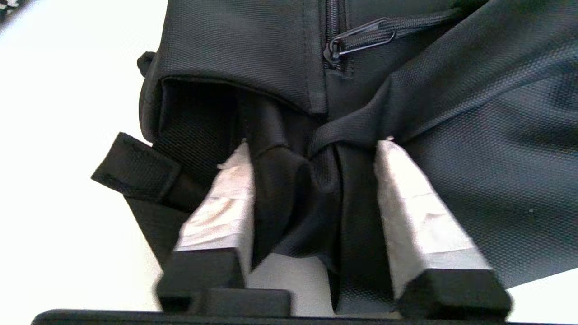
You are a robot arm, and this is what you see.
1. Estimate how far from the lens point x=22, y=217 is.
31.2 cm
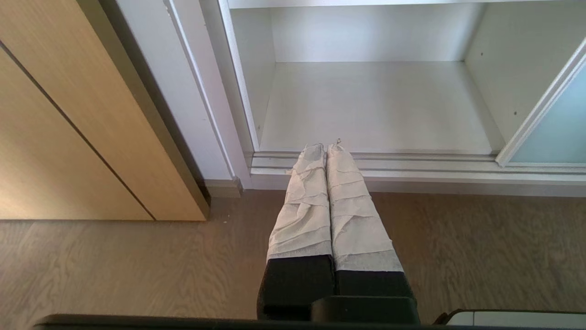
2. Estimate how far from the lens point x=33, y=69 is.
43.0 cm
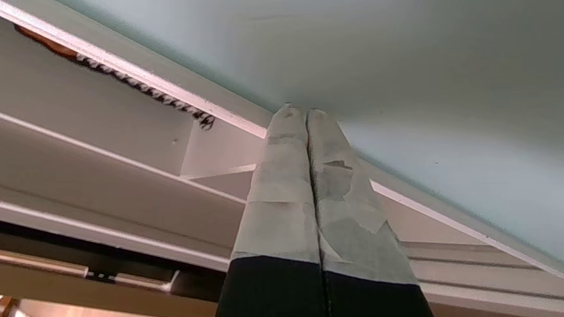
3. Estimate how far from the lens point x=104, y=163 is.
65.6 cm
